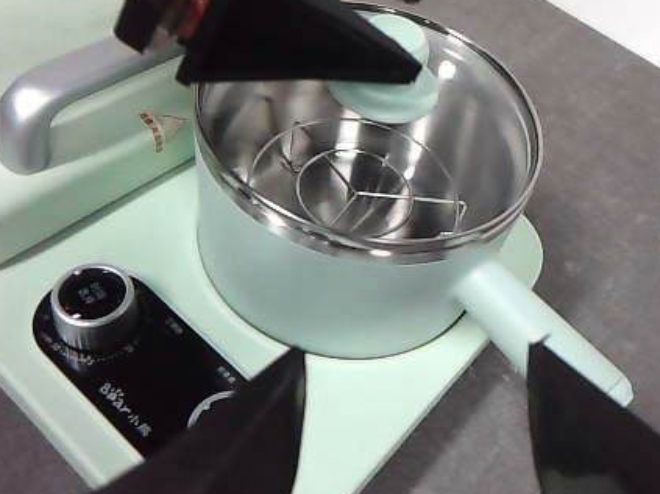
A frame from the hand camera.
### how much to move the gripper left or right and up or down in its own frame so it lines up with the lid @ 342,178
Aligning the claw with the lid @ 342,178 in the gripper's frame takes 38 mm to the left and 49 mm down.

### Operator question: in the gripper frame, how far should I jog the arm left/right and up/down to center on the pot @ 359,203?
In the tool frame, pointing the fingers straight at the pot @ 359,203 calls for a shift of 29 mm to the left and 59 mm down.

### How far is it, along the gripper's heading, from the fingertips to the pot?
Approximately 229 mm.

